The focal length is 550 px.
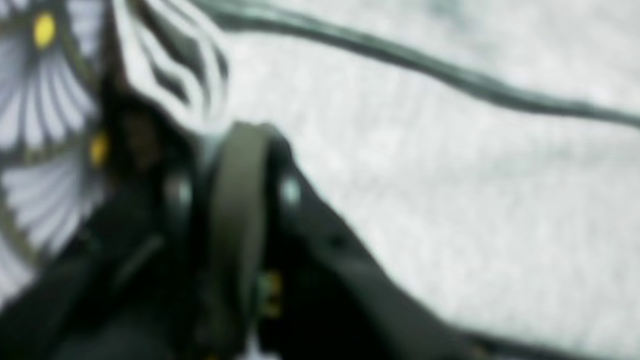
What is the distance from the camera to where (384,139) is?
0.395 ft

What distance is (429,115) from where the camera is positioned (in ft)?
0.405

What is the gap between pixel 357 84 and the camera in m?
0.120

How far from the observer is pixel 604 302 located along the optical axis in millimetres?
132

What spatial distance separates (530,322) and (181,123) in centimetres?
8.6

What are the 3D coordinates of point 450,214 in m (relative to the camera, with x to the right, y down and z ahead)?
(0.027, 0.008, 0.124)

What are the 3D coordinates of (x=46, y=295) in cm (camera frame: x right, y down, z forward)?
(-3.6, 1.5, 6.7)

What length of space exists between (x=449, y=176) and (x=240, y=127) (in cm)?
4.8

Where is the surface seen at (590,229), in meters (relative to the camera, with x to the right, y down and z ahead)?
(0.058, 0.011, 0.133)

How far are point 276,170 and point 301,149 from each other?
18mm

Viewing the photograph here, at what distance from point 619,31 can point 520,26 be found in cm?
2.3

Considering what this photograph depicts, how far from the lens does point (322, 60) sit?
0.390ft

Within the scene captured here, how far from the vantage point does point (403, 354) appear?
0.219 ft

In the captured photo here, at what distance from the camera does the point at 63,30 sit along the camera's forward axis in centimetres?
11.0

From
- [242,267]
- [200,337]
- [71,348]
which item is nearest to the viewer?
[71,348]

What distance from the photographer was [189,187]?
0.095 m

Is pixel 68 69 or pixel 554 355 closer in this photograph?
pixel 68 69

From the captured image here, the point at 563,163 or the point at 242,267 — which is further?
the point at 563,163

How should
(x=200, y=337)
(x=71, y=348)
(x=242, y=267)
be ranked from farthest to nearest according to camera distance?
1. (x=200, y=337)
2. (x=242, y=267)
3. (x=71, y=348)

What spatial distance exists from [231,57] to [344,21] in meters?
0.026

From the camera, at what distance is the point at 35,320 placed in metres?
0.063

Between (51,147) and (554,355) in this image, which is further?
(554,355)
